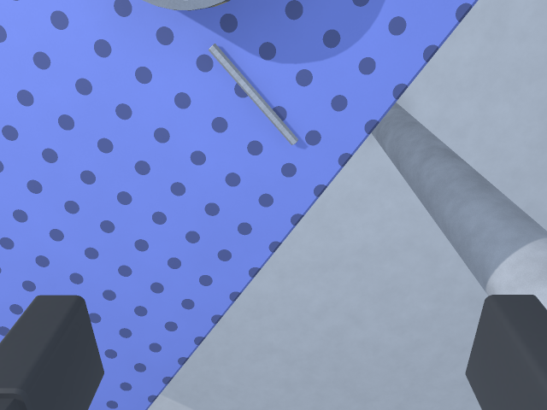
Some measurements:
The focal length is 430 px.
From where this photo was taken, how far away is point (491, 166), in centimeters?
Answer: About 112 cm from the camera.
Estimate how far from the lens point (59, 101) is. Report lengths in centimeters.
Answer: 24 cm, roughly.
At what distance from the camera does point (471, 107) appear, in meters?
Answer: About 1.05 m from the camera.
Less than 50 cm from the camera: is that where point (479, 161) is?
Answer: No
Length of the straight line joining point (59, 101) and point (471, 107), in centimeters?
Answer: Estimated: 102 cm.
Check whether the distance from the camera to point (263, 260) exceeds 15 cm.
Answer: Yes
